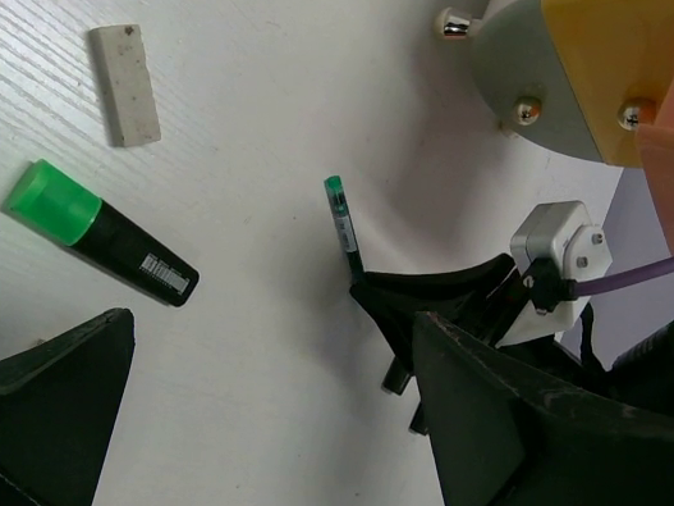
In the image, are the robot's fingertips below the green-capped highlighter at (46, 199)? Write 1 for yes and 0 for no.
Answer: 1
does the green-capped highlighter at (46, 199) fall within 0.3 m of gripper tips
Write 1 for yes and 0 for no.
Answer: 1
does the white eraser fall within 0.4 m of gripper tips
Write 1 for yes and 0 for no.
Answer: 1
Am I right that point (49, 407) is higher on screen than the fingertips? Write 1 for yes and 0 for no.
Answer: 0
